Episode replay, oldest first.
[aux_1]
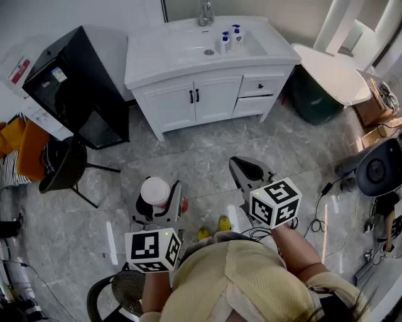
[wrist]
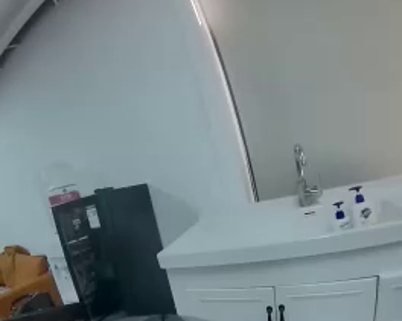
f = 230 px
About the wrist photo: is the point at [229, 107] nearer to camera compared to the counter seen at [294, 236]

no

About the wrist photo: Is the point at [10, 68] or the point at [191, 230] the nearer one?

point at [191, 230]

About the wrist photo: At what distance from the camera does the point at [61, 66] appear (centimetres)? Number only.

152.2

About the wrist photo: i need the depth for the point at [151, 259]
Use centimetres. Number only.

113.4

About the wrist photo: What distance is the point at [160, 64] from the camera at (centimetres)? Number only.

124.2

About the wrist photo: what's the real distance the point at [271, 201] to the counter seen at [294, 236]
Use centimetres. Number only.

46.8

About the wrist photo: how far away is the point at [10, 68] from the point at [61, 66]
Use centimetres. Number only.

92.2

